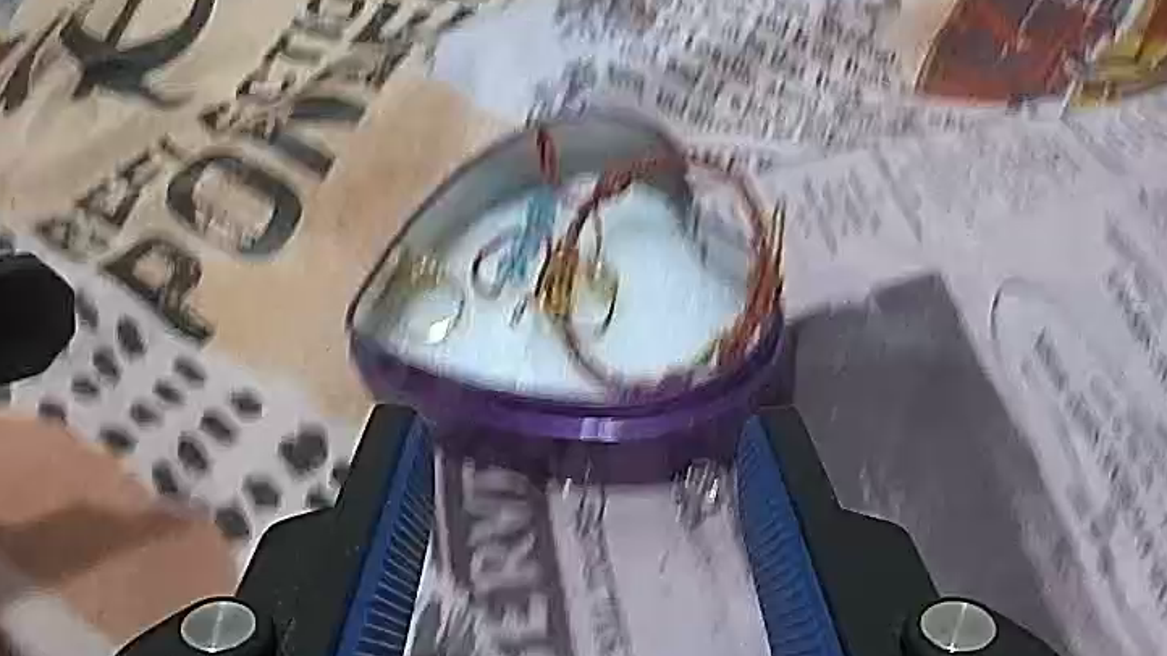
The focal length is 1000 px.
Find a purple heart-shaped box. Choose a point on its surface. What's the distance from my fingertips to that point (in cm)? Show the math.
Where the fingertips would meet: pixel (580, 468), depth ≈ 12.9 cm
Purple heart-shaped box: pixel (587, 407), depth ≈ 21.0 cm
Forward = object depth − fingertip depth = 21.0 − 12.9 = 8.1 cm
Right of the fingertips ≈ 0.2 cm
Down from the fingertips ≈ 0.9 cm
Straight-line distance = √(forward² + right² + down²) = √(8.1² + 0.2² + 0.9²) = 8.2 cm
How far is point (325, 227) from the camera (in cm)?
28.9
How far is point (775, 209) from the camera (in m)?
0.284
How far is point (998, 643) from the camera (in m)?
0.073
